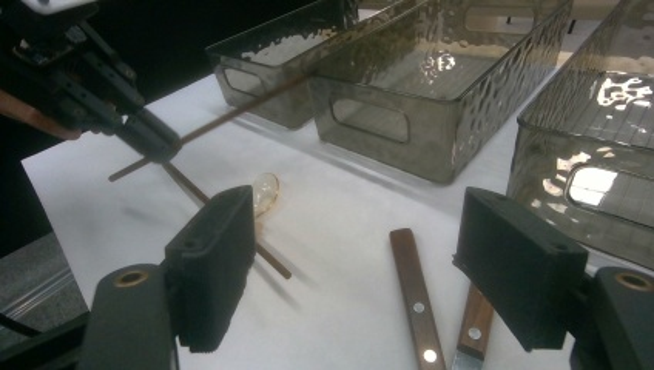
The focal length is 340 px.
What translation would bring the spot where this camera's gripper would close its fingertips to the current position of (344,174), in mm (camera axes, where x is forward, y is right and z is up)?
(195, 8, 16)

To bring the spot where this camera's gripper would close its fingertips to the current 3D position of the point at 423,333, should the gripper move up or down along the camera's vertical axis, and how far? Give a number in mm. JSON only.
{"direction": "down", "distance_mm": 73}

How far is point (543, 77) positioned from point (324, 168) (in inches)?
10.44

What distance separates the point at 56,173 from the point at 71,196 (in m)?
0.074

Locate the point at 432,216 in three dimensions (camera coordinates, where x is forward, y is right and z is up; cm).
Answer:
(25.1, 7.9, -2.4)

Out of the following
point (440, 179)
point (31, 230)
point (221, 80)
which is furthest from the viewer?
point (31, 230)

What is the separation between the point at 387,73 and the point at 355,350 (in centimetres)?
32.8

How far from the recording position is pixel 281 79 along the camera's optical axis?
0.343 metres

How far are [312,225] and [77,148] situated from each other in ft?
1.255

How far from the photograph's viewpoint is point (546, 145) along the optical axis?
0.609 ft

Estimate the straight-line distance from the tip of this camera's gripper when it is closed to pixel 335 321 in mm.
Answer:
118

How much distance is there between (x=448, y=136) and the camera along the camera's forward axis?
24.1 cm

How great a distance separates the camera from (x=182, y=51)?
0.985 m

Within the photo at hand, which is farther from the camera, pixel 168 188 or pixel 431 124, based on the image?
pixel 168 188

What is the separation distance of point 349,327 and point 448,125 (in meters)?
0.150

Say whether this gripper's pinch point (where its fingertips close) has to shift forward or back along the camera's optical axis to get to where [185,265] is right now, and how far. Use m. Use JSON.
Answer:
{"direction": "back", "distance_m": 0.048}

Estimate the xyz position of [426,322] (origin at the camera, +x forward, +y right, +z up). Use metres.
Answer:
(0.182, 0.054, -0.075)

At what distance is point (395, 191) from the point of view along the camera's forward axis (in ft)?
0.914

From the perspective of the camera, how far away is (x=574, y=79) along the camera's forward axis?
262 millimetres

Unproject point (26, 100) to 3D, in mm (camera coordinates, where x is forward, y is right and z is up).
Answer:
(214, -192, 54)

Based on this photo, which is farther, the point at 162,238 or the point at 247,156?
the point at 247,156

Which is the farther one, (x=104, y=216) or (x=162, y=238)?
(x=104, y=216)

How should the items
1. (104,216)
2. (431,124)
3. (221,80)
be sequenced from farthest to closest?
(221,80), (104,216), (431,124)

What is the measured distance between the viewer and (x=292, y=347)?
19.4 cm

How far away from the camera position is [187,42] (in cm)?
98.4

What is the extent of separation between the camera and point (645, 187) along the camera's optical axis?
16.9 centimetres

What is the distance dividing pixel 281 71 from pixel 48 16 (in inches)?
7.20
